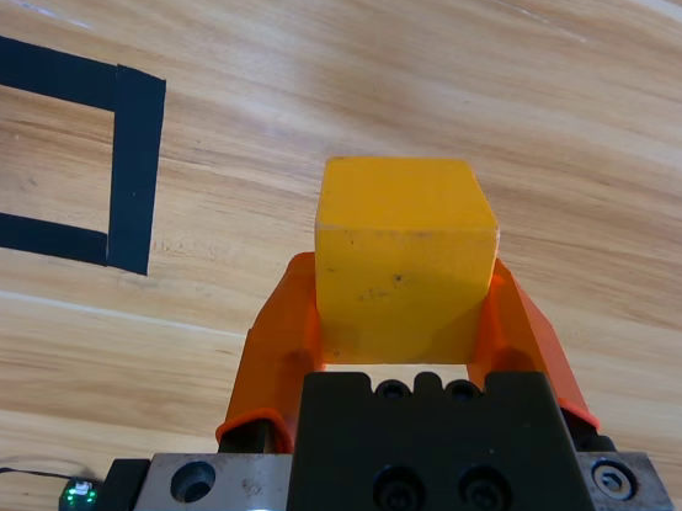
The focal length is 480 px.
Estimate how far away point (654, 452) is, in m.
0.35
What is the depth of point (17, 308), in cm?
25.4
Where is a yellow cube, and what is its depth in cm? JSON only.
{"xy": [406, 229], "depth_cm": 10.6}
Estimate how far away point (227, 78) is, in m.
0.20
